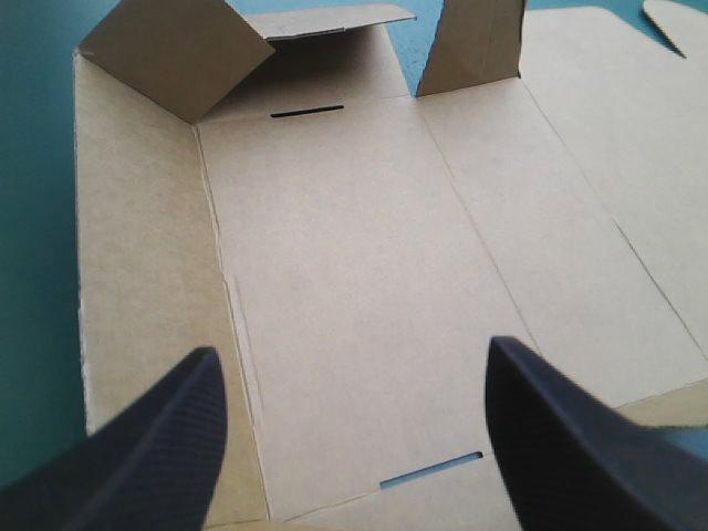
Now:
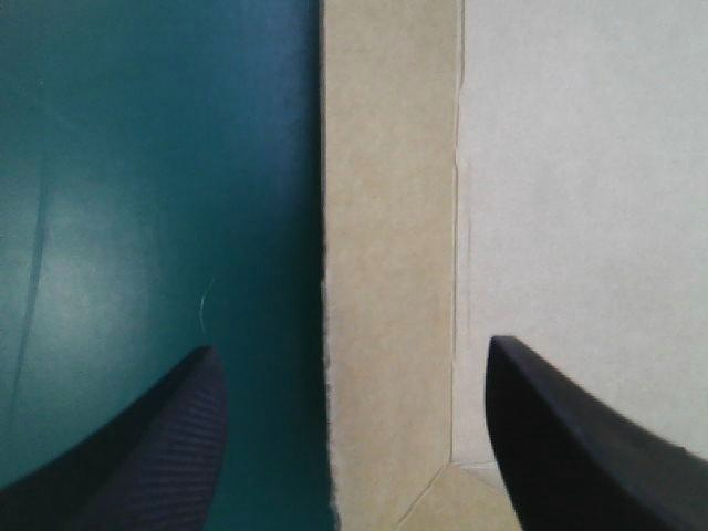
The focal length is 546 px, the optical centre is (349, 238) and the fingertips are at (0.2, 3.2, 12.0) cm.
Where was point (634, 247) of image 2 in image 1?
[373, 305]
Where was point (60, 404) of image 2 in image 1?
out of view
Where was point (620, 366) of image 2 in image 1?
[396, 394]
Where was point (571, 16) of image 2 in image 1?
[282, 187]
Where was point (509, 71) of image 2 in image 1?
[250, 221]
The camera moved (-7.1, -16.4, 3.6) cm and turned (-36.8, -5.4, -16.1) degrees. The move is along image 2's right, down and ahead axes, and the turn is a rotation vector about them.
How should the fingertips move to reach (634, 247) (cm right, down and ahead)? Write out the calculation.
In image 1: (373, 305)
Lens distortion: small
Corrected for the turn = (373, 305) rotated by (36.8, 5.4, 16.1) degrees = (466, -57)
Parallax in y = -57 - 247 = -304 px
Pixels from centre = -57 - 238 = -295 px
Depth = (focal length * move down - pixels from centre * move ahead) / parallax = (546 * (-16.4) - (-295) * 3.6) / (-304) = (-8954.4 - (-1062)) / (-304) = -7892.4 / (-304) = 26.0 cm
Right of the camera: about 13.4 cm
Down from the camera: about 0.4 cm
Offset = (right, down, depth) - fingertips = (13.4, 0.4, 26.0) - (0.2, 3.2, 12.0) = (13.2, -2.8, 14.0) cm
Is that point where the fingertips would close? no
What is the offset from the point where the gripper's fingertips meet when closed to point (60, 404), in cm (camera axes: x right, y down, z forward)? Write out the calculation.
In image 1: out of view, so can't triangulate
Estimated depth: about 24.7 cm
Right of the camera: about -12.9 cm
Down from the camera: about 7.4 cm
Offset = (right, down, depth) - fingertips = (-12.9, 7.4, 24.7) - (0.2, 3.2, 12.0) = (-13.1, 4.2, 12.7) cm
Is that point where the fingertips would close? no
